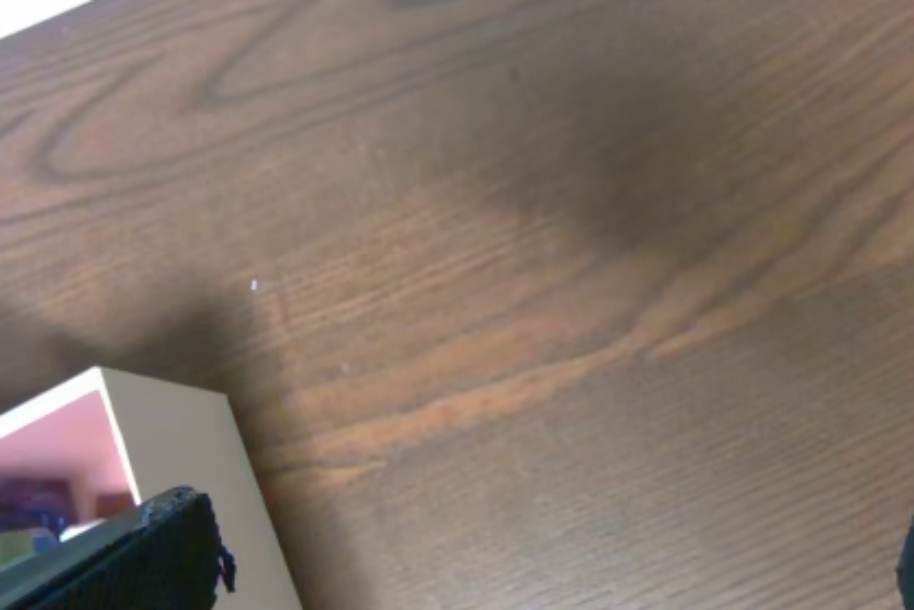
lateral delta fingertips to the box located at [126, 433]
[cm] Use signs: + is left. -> 17
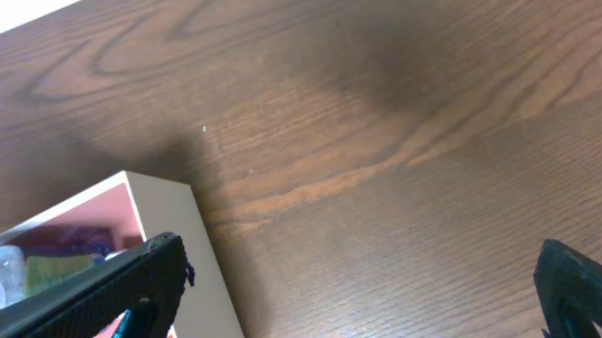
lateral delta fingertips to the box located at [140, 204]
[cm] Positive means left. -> 17
